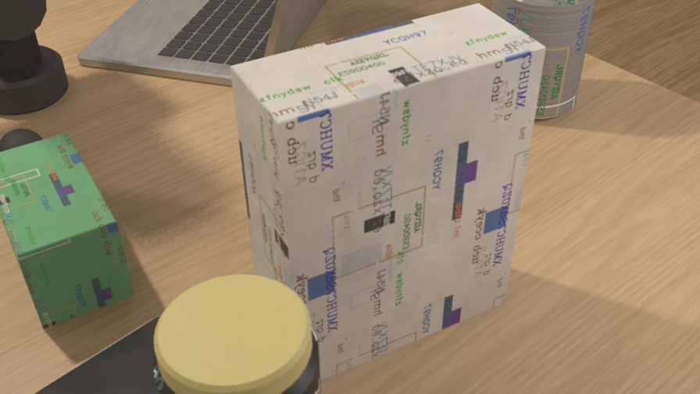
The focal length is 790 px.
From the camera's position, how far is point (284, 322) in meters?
0.351

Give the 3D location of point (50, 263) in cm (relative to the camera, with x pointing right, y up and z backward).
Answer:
(-19.6, -4.4, -51.8)

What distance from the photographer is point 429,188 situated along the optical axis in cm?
45.4

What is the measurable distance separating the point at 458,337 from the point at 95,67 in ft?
1.654

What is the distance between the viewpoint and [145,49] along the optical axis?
0.835 metres

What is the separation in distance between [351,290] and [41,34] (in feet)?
1.951

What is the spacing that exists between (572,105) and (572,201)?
0.135m

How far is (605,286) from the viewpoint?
57.3 cm

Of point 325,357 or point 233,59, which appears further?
point 233,59

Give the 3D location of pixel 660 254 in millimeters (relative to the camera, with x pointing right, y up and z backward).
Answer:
(234, -43, -599)

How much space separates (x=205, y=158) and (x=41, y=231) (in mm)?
204

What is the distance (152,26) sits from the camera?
876mm

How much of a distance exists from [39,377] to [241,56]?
0.414 meters

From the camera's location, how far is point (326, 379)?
0.510 meters

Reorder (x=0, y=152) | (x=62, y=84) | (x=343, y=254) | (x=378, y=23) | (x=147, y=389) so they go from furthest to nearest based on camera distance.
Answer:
(x=378, y=23) > (x=62, y=84) > (x=0, y=152) > (x=147, y=389) > (x=343, y=254)

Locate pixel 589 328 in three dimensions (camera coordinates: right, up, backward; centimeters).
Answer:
(16.3, -9.0, -54.2)

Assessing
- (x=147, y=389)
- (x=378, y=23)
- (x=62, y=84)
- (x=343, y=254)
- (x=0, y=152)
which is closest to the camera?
(x=343, y=254)

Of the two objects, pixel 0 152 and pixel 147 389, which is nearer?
pixel 147 389

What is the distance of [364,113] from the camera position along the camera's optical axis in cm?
39.9

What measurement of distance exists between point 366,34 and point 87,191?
0.236m

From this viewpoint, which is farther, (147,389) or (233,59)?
(233,59)

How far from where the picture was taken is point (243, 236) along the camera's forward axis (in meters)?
0.619

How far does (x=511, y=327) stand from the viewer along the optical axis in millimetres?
543
